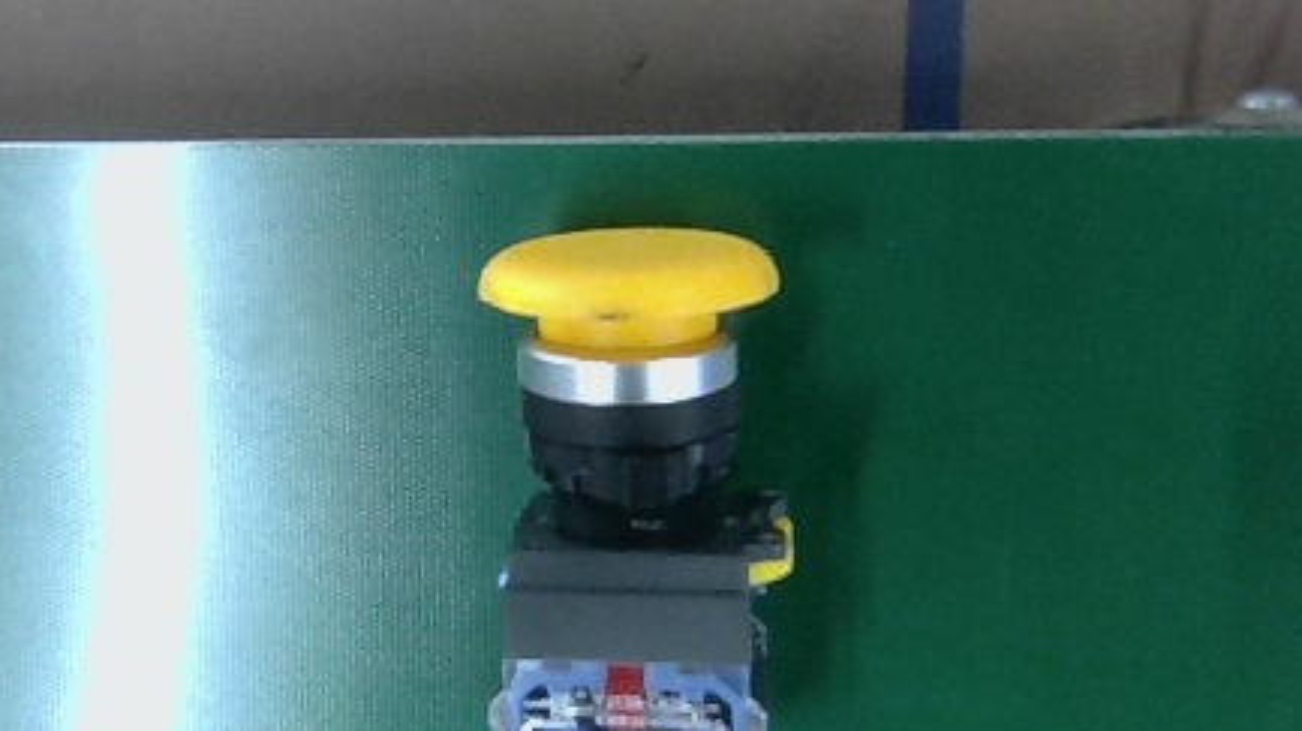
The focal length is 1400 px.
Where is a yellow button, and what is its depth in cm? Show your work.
Pixel: (651, 293)
Opposite edges: (479, 291), (777, 291)
Size in pixels = 777 - 479 = 298 px
Real size ~ 4.1 cm
Depth = focal length * real size / size in pixels = 1400 * 4.1 / 298 = 19.3 cm
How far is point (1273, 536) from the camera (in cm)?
19.7
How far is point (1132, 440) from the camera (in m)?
0.199
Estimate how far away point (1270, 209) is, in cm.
19.0
